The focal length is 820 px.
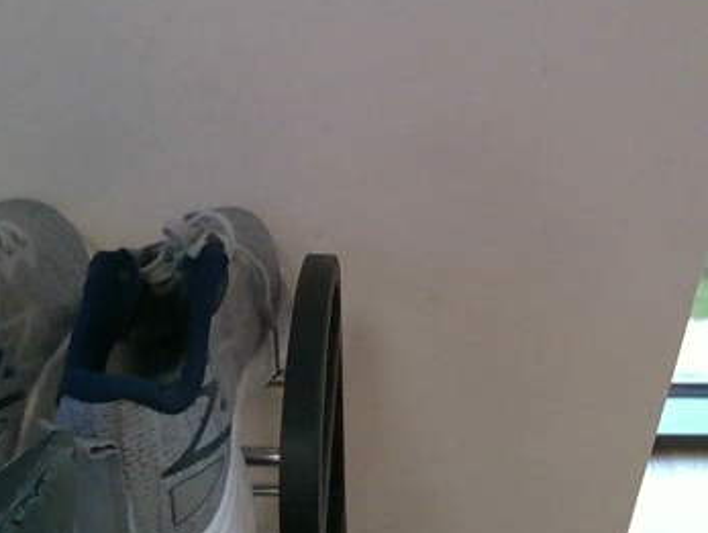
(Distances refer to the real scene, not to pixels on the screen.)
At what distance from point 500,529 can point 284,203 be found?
1.115 feet

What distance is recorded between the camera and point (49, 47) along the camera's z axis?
458mm

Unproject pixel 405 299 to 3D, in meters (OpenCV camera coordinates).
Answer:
(0.033, 0.022, 0.535)

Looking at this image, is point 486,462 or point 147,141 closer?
point 147,141

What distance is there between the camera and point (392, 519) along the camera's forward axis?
0.65 meters

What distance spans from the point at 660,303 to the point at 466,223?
0.475 feet

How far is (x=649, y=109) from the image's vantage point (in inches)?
18.42

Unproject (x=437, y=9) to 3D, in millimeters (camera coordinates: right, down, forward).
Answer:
(45, -139, 441)

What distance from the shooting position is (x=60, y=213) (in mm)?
510

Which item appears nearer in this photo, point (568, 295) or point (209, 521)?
point (209, 521)

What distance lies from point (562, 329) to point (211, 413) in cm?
29.5

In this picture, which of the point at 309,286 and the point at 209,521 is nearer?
the point at 209,521

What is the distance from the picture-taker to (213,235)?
0.45 metres

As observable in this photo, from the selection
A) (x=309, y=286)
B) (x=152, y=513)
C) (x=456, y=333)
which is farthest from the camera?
(x=456, y=333)

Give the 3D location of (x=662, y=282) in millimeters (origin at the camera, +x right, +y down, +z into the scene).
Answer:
(200, 11, 527)

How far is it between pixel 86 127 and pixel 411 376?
0.27 m

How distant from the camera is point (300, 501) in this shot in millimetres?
301

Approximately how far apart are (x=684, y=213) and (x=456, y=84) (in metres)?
0.17

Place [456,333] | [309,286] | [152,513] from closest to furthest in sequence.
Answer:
[152,513] < [309,286] < [456,333]

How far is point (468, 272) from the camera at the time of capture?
0.52m

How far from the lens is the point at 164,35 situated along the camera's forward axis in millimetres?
452

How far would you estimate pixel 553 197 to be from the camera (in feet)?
1.63

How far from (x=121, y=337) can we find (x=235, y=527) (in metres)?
0.10
